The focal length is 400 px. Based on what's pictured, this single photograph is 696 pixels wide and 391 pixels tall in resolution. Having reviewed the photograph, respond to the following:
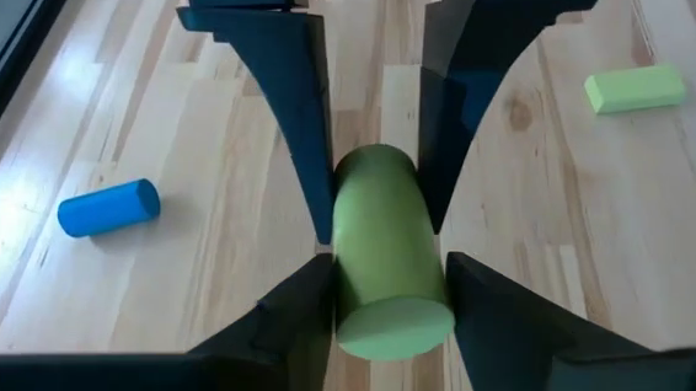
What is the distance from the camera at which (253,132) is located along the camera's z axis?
13.39 inches

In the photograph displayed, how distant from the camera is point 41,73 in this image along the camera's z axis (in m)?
0.410

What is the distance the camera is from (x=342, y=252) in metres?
0.103

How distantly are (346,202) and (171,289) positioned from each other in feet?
0.720

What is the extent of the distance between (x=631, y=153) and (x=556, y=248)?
0.098 m

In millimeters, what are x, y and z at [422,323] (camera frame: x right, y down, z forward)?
(18, 31, 94)

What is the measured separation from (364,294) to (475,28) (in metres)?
0.068

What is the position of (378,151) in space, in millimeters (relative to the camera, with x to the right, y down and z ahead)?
(10, -14, 128)

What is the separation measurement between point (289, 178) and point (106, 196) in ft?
0.438

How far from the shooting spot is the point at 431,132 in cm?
11.7

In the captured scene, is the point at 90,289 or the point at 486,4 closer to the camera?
the point at 486,4

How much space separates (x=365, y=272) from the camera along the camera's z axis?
0.094 meters

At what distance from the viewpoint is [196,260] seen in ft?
0.959

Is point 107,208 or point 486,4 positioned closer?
point 486,4

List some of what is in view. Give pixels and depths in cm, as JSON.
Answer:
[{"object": "blue cylinder", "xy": [111, 209], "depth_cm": 29.2}]

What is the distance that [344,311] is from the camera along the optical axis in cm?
9.2

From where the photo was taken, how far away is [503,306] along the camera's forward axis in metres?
0.072
